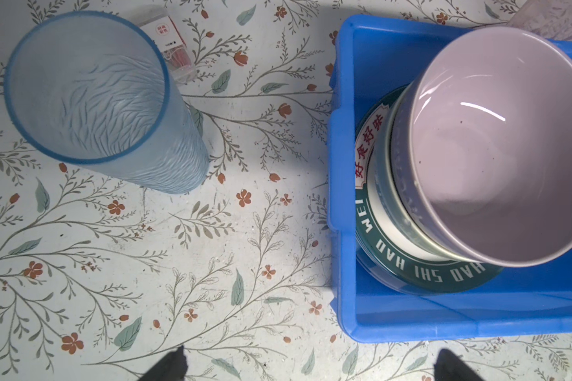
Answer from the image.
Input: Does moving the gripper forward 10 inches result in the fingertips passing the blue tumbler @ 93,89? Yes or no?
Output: yes
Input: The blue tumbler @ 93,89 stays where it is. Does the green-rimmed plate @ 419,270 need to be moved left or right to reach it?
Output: left
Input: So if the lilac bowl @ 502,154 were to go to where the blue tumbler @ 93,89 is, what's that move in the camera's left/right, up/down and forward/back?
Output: left by 12.7 inches, then up by 1.4 inches, then back by 1.5 inches
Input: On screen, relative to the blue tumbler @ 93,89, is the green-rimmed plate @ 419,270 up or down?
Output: down
